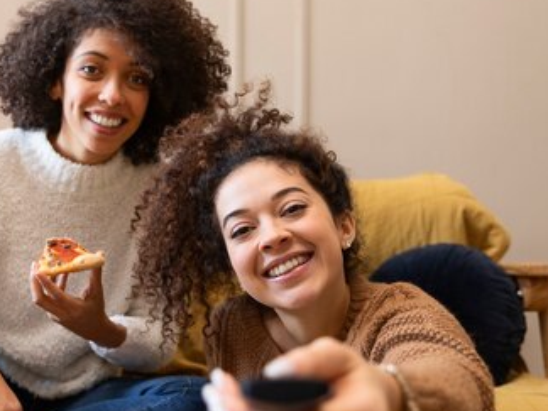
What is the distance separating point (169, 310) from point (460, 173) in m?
1.64

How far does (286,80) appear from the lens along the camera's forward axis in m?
2.77

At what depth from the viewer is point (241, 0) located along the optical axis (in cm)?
275

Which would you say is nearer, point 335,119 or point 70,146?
point 70,146

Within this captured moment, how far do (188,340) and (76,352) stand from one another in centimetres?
49

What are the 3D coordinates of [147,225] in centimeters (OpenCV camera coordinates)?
(-20, 3, 140)

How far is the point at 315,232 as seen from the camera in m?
1.13

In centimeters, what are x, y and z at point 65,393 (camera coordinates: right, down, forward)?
(-36, 32, 149)

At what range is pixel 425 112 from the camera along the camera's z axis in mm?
2809

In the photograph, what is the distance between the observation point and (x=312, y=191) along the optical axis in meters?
1.20

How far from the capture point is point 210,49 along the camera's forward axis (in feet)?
5.56

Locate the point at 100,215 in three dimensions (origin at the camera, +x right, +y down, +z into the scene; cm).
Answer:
(-30, 2, 154)

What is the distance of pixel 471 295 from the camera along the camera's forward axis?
1.75 m

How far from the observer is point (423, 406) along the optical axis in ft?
2.28

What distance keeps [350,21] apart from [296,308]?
179 cm

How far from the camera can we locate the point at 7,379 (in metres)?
1.49

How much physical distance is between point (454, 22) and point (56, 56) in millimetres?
1583

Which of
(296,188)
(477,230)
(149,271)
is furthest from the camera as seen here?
(477,230)

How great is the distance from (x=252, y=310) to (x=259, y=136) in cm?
26

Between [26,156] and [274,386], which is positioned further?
[26,156]

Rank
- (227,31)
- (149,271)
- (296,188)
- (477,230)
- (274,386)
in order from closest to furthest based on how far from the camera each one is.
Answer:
(274,386) → (296,188) → (149,271) → (477,230) → (227,31)

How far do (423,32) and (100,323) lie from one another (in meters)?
1.76

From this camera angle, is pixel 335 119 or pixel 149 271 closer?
pixel 149 271
